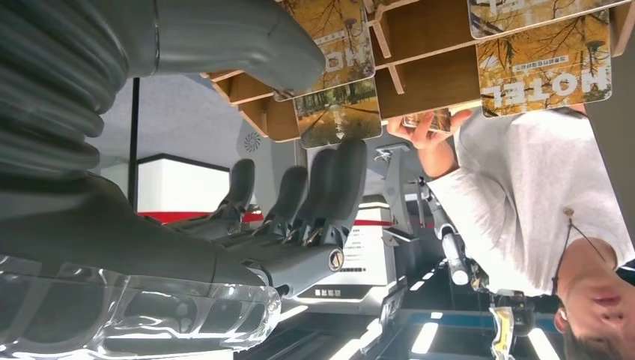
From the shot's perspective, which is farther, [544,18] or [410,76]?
[410,76]

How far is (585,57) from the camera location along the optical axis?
149 millimetres

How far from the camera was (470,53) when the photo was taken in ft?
0.570

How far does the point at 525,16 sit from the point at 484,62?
0.041 metres

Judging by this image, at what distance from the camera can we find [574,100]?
0.154m

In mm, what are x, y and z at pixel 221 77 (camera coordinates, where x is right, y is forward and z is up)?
(-56, 188, 62)

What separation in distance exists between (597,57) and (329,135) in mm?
137

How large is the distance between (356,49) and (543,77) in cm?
9.3

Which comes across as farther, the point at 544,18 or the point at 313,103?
the point at 313,103

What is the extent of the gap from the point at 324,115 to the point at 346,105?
0.050 feet

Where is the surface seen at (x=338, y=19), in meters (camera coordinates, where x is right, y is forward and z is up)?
(0.010, 0.151, 0.077)

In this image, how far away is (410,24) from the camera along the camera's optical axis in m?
0.164

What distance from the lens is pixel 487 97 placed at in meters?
0.168

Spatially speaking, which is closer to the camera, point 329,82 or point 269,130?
point 329,82

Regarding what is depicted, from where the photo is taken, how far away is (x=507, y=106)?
0.541 ft

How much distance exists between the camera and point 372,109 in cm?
19.2

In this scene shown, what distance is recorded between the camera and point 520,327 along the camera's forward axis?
1.857 meters

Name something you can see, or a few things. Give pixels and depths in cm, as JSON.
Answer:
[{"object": "yellow-printed room key card", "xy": [338, 112], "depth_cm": 19.8}]
